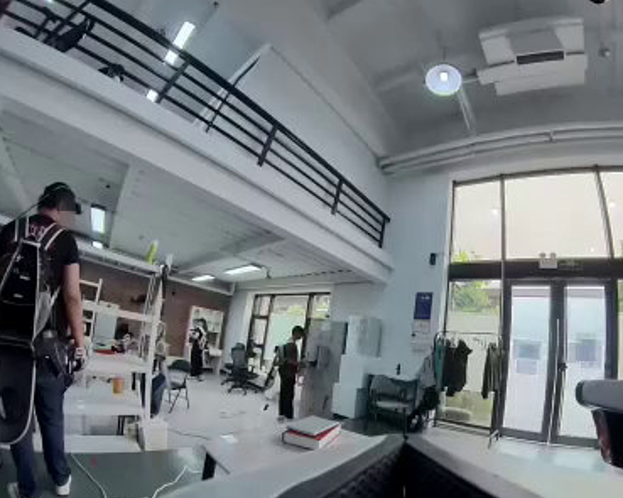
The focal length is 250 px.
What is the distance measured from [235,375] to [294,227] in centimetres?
422.4

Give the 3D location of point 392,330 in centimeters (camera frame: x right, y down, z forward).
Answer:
(129.4, 131.8, 389.6)

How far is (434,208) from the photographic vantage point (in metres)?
4.247

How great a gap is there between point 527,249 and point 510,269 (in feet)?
1.423

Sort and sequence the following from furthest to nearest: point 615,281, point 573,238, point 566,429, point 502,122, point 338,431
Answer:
point 502,122 > point 573,238 > point 615,281 > point 566,429 > point 338,431

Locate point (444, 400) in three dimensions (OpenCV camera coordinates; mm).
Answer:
(1934, 2295, 3025)

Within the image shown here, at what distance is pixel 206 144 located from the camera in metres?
2.417

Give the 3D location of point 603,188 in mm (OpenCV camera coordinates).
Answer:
(4298, -1332, 2373)

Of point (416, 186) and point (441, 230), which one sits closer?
point (441, 230)

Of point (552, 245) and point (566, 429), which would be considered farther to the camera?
point (552, 245)

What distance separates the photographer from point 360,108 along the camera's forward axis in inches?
177.70

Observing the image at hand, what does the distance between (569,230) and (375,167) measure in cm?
363.5

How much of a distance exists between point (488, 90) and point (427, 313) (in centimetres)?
396.6

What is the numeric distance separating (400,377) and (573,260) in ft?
10.475

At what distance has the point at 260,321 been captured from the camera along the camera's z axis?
7.239m

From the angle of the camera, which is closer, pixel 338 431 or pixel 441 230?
pixel 338 431

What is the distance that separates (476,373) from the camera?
278.5 centimetres

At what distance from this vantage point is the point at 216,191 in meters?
2.556

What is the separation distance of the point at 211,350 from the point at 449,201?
650.7 centimetres

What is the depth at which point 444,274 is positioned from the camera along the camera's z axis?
3.692 metres

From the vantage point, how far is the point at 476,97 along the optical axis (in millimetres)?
3681

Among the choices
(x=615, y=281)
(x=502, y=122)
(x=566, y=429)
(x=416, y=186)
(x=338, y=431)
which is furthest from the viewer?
(x=416, y=186)

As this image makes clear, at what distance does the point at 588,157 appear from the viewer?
2.545 meters
